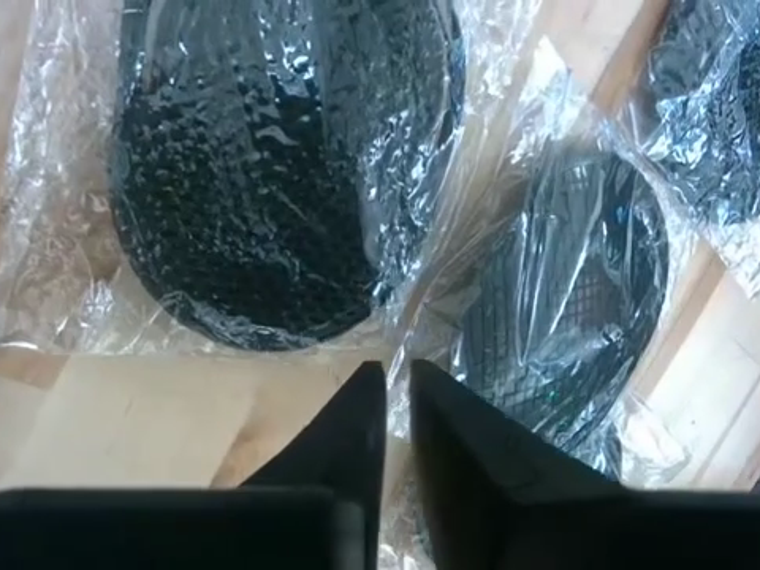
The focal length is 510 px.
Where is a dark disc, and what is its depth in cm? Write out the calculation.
Location: (287, 111)
Edges: (113, 175), (442, 175)
Size in the image = 442 − 113 = 329 px
Physical size ≈ 7.5 cm
Depth = focal length × physical size ÷ size in the image = 510 × 7.5 ÷ 329 = 11.6 cm
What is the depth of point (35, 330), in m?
0.104
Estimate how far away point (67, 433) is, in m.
0.112
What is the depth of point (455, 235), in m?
0.139
